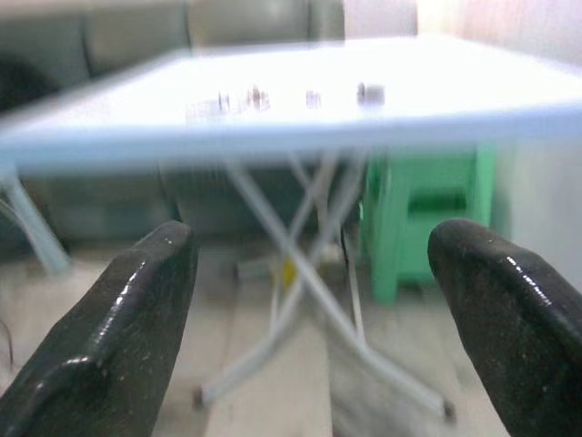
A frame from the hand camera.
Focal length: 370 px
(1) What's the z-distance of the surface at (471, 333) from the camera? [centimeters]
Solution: Looking through the camera, the surface at (471, 333) is about 8.2 cm away.
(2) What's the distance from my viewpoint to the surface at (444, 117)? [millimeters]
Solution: The surface at (444, 117) sits 401 mm from the camera.
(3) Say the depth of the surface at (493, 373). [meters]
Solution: In this image, the depth of the surface at (493, 373) is roughly 0.075 m.
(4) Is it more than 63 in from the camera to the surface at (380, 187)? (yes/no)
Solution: no
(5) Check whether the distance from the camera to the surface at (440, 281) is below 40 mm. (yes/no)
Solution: no
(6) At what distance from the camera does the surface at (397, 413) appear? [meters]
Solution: The z-distance from the camera to the surface at (397, 413) is 0.862 m.
